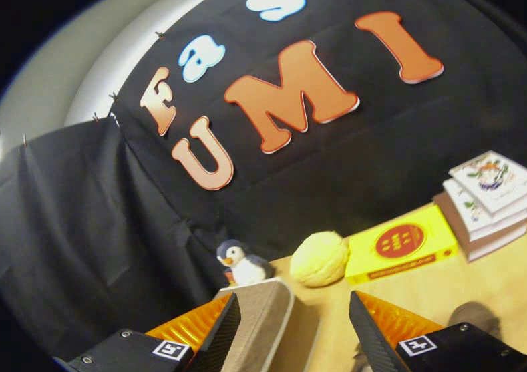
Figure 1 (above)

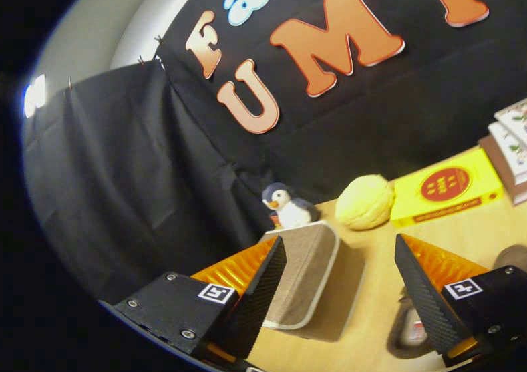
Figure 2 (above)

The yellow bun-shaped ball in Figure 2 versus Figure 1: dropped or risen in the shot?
risen
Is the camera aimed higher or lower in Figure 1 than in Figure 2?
higher
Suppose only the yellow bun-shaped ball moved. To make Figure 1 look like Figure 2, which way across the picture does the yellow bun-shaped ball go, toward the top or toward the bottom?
toward the top
